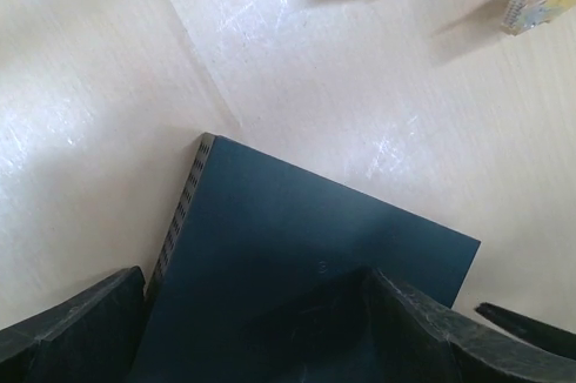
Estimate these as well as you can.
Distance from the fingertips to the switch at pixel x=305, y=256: 0.02 meters.
